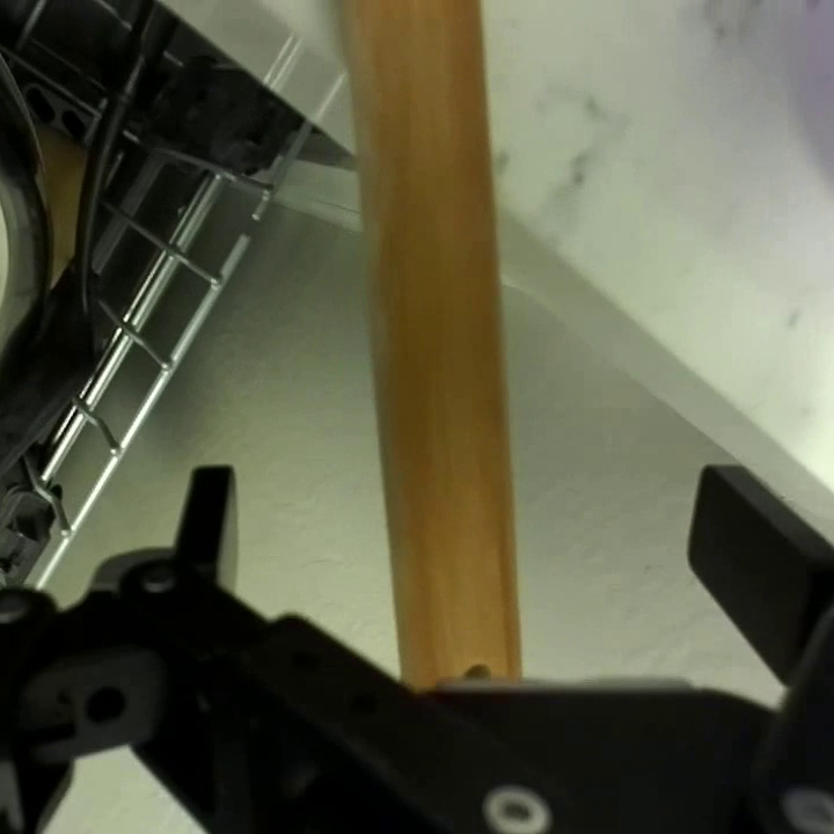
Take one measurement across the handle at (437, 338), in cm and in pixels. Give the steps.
Physical span ≈ 2.0 cm
Opposite edges: (374, 344), (501, 333)
Span in the image = √((501 - 374)² + (344 - 333)²) = 127 px
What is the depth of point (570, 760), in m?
0.09
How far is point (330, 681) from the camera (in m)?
0.09
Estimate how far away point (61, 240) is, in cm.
42.1
